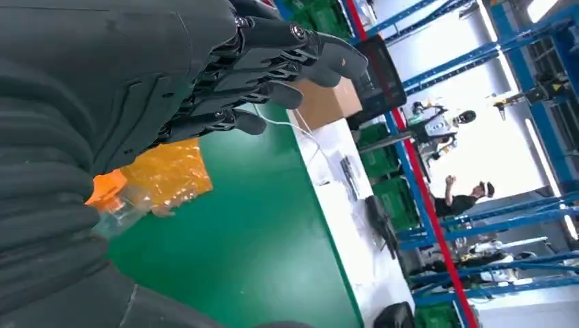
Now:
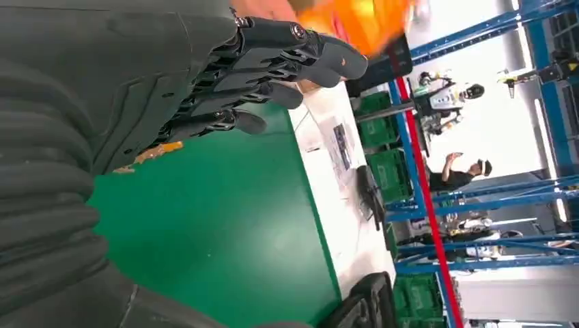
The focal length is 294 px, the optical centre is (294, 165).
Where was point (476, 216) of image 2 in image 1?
[486, 240]
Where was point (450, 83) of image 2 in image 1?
[443, 110]
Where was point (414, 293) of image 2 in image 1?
[434, 325]
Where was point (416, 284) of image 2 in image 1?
[434, 315]
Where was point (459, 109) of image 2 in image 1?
[454, 134]
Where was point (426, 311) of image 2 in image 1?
out of view
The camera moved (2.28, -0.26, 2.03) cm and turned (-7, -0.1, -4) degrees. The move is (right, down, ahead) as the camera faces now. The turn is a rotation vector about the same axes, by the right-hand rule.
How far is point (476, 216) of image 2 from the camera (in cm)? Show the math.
Match in image 1: (486, 240)
Lens distortion: small
Without the rotation = (486, 240) rotated by (7, 0.1, 4) degrees = (477, 216)
Shift in x = 477 − 476 = 1 px, too small to triangulate
Depth ≈ 224.6 cm
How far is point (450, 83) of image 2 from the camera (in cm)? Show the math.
Match in image 1: (443, 110)
Lens distortion: small
Without the rotation = (443, 110) rotated by (7, 0.1, 4) degrees = (453, 83)
Shift in x = 453 − 450 = 3 px, too small to triangulate
Depth ≈ 208.1 cm
